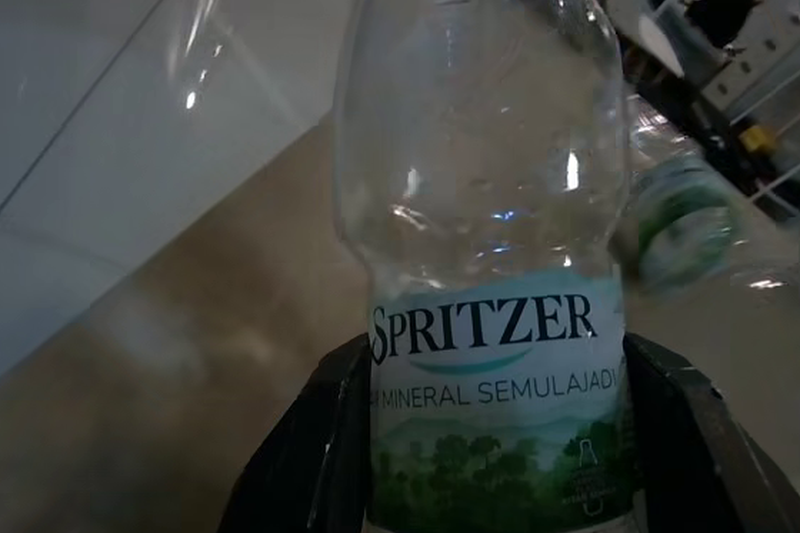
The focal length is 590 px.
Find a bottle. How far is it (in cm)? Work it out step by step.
Position in the image: (482, 185)
Endpoints: (373, 288), (619, 281)
Span in the image = √((619 − 373)² + (288 − 281)²) = 246 px
Physical span ≈ 4.0 cm
Distance = focal length × physical span ÷ span in the image = 590 × 4.0 ÷ 246 = 9.6 cm
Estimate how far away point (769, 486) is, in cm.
6.8
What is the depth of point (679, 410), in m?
0.08
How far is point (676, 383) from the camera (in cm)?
8.4
